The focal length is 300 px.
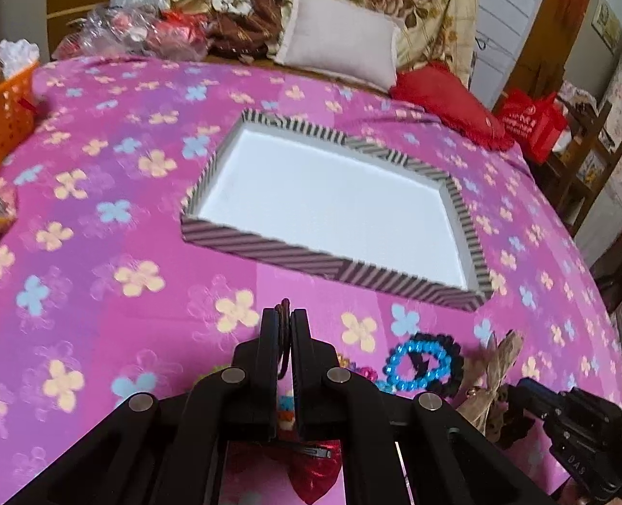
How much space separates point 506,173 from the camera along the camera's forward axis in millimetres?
655

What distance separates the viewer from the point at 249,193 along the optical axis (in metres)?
0.318

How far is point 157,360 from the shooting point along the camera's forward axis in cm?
18.8

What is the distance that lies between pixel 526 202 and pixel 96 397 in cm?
84.1

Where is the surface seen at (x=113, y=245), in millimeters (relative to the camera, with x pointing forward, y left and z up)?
(232, 183, 6)

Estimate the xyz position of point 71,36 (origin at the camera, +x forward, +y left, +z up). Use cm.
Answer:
(48.3, 70.1, 66.3)

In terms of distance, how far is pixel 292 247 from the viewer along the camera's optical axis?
0.244 metres

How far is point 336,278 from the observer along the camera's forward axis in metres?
0.275

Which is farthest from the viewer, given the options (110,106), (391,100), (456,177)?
(391,100)

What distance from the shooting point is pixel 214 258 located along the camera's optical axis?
0.258 meters

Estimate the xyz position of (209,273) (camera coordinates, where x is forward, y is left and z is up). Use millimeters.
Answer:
(247, 88, -18)

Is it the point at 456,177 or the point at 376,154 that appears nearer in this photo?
the point at 376,154

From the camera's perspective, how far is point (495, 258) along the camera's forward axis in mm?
389

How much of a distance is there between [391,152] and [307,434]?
1.350ft

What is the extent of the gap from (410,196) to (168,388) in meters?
0.381

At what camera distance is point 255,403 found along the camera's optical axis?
0.227 ft

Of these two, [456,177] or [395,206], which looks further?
[456,177]

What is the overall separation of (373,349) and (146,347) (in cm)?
18.6

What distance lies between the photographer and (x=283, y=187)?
34.1 cm

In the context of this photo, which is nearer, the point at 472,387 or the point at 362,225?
the point at 472,387

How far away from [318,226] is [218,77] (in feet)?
1.462

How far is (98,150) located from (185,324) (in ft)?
0.924

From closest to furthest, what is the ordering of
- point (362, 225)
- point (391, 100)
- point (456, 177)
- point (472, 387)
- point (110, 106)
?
point (472, 387)
point (362, 225)
point (110, 106)
point (456, 177)
point (391, 100)
